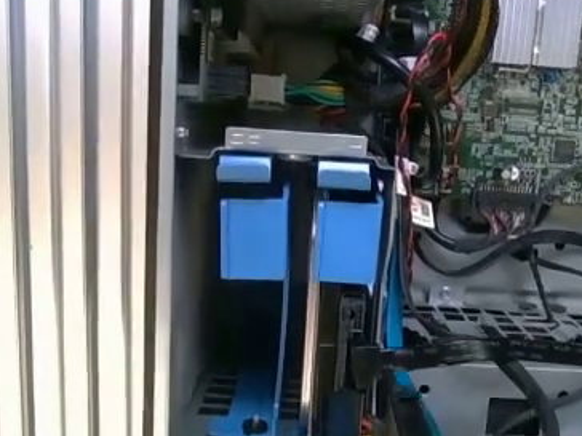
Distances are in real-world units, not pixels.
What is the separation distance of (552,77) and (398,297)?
0.489 feet

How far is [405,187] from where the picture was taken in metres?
0.28

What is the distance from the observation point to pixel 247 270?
203 mm

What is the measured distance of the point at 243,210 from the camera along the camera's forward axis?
0.659 feet

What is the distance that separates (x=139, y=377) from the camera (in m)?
0.37

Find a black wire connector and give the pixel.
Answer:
(368, 364)

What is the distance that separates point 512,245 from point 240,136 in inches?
7.51

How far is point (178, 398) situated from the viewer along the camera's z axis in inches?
8.77

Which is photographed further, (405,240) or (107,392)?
(107,392)

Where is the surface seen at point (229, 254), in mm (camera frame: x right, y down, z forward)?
(-19, 12, 201)

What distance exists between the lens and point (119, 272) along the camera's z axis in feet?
1.19

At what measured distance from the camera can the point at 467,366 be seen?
26.8cm

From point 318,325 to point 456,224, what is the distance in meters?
0.16

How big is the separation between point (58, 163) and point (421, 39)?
8.10 inches

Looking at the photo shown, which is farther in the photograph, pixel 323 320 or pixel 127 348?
pixel 127 348

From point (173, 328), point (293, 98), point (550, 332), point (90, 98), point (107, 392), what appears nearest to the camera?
point (173, 328)

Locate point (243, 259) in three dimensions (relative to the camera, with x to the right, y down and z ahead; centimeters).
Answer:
(-1.5, 1.3, 20.2)

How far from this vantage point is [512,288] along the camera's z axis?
0.36m
